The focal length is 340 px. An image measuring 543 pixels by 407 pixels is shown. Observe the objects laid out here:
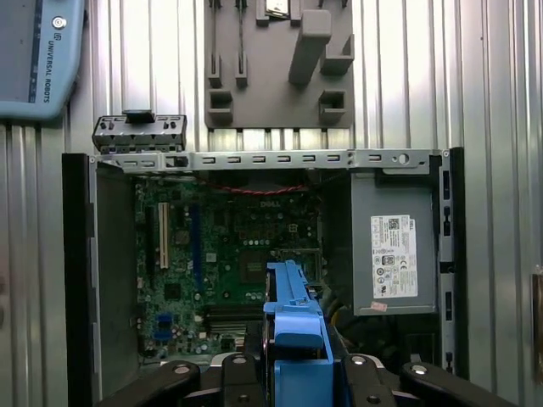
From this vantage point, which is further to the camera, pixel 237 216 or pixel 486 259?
pixel 486 259

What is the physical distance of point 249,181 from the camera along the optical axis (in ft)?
1.019

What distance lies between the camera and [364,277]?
0.315 metres

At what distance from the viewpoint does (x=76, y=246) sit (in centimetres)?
29.0

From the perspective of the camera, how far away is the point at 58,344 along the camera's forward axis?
0.462 m

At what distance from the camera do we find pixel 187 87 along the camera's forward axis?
0.469 meters

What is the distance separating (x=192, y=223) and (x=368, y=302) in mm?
246

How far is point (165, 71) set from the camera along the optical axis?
0.468 m

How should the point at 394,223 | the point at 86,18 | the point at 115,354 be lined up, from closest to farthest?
the point at 394,223 < the point at 115,354 < the point at 86,18

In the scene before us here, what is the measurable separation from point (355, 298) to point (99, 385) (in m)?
0.245

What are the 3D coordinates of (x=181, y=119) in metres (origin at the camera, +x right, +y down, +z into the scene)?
(-0.092, -0.090, 0.341)

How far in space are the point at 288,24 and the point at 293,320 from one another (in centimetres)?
45.5

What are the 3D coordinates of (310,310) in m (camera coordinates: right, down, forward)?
(0.016, 0.043, 0.139)

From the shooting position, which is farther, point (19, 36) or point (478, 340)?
point (478, 340)

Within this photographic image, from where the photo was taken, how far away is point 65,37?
427 mm

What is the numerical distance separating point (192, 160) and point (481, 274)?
1.447 feet

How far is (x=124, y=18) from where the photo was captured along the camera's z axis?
46.5cm

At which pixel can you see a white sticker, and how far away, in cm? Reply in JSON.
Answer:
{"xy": [392, 254], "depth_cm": 31.5}
